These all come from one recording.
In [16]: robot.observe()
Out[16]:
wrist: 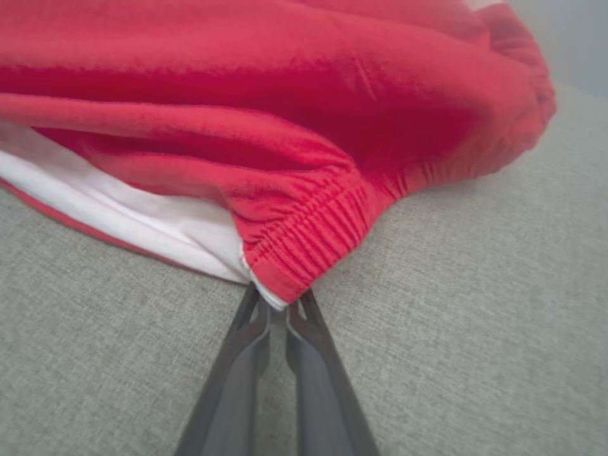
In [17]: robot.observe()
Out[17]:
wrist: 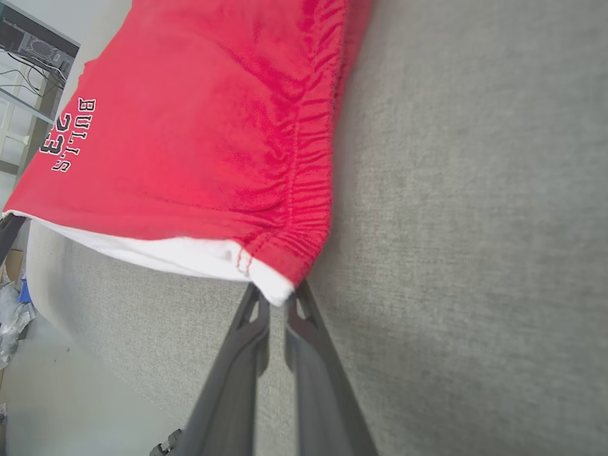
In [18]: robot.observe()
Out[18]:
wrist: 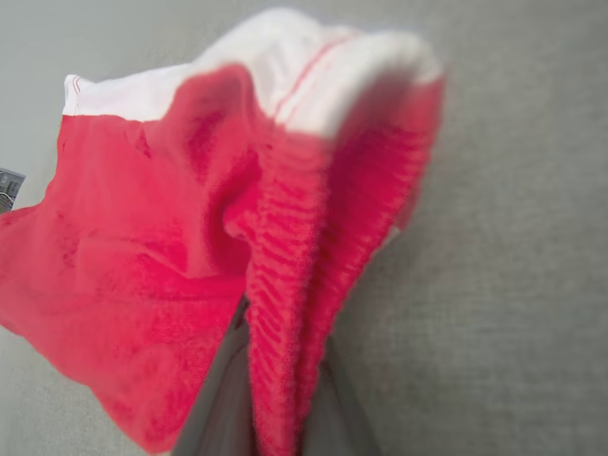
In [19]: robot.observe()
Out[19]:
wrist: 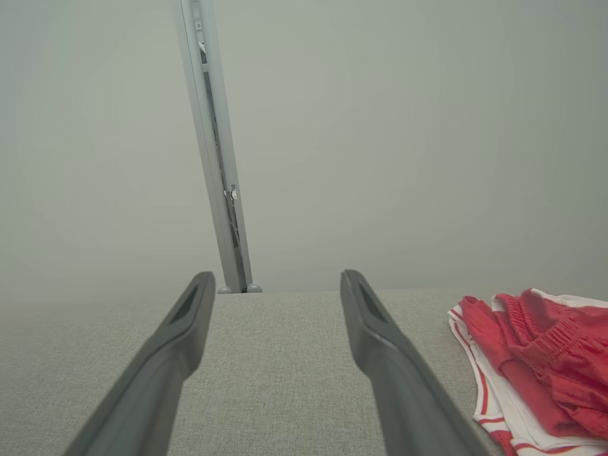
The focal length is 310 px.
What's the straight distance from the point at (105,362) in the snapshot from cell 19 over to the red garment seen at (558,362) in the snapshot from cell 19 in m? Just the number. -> 0.427
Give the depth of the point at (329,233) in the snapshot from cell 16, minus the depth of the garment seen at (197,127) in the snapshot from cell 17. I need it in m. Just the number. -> -0.051
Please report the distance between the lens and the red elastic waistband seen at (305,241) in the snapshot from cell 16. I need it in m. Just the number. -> 0.090
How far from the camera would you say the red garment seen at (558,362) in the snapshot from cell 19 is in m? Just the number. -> 0.230
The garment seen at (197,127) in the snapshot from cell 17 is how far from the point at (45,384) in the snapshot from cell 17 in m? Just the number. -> 1.460
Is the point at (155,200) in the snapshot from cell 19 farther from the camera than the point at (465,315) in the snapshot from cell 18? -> Yes
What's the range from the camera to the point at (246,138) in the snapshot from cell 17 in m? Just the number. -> 0.123
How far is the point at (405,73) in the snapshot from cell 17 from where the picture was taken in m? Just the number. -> 0.113
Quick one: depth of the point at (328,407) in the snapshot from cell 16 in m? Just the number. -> 0.058
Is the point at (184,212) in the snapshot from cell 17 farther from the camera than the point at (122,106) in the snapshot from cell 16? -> Yes
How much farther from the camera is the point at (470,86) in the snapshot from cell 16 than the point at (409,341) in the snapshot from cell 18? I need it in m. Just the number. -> 0.025
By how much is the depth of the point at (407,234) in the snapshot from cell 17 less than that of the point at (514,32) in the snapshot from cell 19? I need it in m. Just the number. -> 0.504
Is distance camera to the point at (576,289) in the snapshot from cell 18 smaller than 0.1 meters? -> Yes
